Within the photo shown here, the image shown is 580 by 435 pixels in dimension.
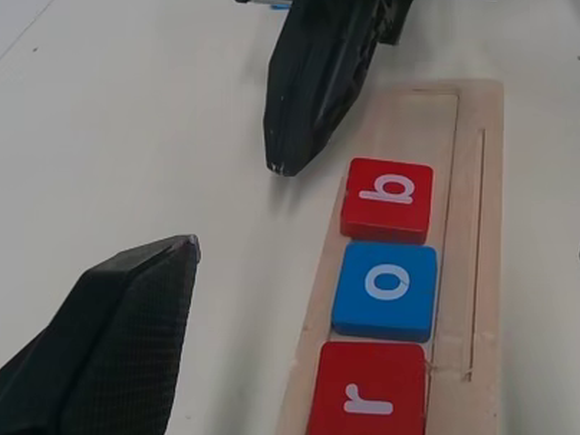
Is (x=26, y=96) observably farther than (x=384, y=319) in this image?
Yes

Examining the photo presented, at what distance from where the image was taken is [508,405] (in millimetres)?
154

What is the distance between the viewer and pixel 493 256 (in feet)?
0.586

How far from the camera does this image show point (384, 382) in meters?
0.156

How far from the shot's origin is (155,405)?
0.086 metres

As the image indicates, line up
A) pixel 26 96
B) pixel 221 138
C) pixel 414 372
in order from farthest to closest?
pixel 26 96, pixel 221 138, pixel 414 372

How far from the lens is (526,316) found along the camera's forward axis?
0.168 metres

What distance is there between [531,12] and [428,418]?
20.9 cm

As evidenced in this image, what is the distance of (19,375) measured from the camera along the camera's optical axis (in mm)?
67

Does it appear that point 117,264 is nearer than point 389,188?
Yes

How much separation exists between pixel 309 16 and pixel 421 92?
0.062m

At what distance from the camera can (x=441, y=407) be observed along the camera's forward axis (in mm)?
153

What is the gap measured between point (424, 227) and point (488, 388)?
56 mm

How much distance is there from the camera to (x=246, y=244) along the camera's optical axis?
0.214 metres

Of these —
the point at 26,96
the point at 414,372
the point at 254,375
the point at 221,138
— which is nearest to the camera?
the point at 414,372

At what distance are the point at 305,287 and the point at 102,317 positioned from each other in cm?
12.6

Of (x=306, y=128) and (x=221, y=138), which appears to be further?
(x=221, y=138)

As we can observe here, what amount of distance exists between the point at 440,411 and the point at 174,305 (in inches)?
3.60

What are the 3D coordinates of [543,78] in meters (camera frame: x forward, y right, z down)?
(0.233, 0.110, -0.060)

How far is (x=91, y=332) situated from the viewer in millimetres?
71

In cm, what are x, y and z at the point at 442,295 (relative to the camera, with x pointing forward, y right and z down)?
(17.3, 4.8, 2.4)

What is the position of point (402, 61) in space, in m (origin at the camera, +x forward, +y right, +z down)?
(0.263, 0.053, -0.074)

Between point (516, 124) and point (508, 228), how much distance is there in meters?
0.054
